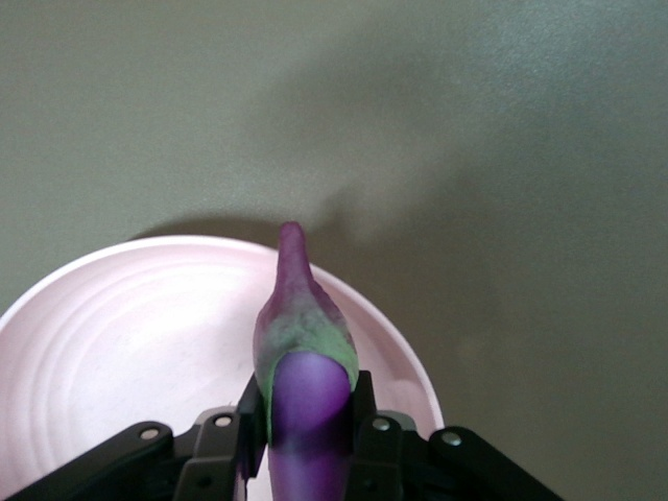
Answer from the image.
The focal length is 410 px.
Estimate how far pixel [182, 442] lies from pixel [507, 138] in the physical scene. Report lengths in cm. Round it. Leave out the unit.
=> 16
From the camera, how far is pixel [228, 124]? Report lengths in cm. Round it. Leave out the unit.
=> 17
I need to know: is pixel [236, 22] nearer the camera than pixel [511, 361] is? Yes or no?
=> yes
How far from the camera would you say pixel [574, 79] is? Report lengths in cm. Round it. Leave out the unit.
=> 16
Give me the depth of pixel [182, 442]. Report lengths in cm. Round it. Leave out the unit.
=> 12
Is pixel [255, 129] out past 9 cm from the camera? Yes or no?
=> yes
Straight-line distance, pixel [236, 22] to pixel [574, 79]? Report lengths in cm. Round it. Leave out the unit.
=> 14
